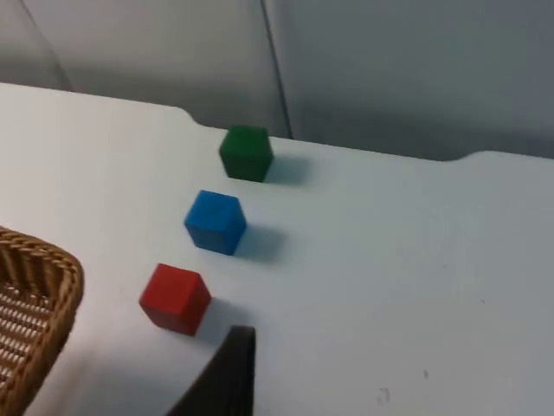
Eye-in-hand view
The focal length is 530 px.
Prompt: More than 35 millimetres wide: is that true of the blue cube @ (214, 221)? Answer yes or no.
Response: yes

Prompt: Depth of the blue cube @ (214, 221) from the viewer in millimeters? Roughly is fine. Write numbers in words.
Response: five hundred eighty-five millimetres

Prompt: Could you tell me the width of the red cube @ (176, 298) in millimeters? Roughly is fine. Write numbers in words.
Response: sixty-seven millimetres

